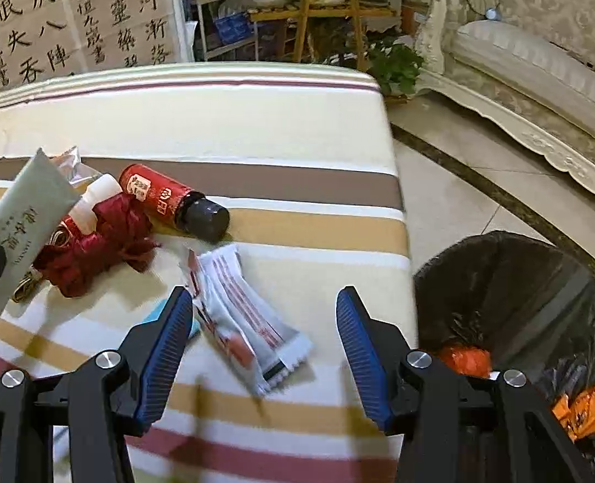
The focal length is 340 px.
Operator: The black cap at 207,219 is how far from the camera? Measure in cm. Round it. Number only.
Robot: 16
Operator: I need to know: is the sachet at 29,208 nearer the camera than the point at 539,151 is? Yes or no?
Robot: yes
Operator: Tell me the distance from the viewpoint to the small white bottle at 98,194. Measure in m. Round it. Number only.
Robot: 0.16
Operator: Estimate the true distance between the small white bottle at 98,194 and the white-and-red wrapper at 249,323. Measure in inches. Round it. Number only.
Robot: 4
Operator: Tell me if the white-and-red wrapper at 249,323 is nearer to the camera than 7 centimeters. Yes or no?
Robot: no
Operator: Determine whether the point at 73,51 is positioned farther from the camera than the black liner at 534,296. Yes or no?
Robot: yes
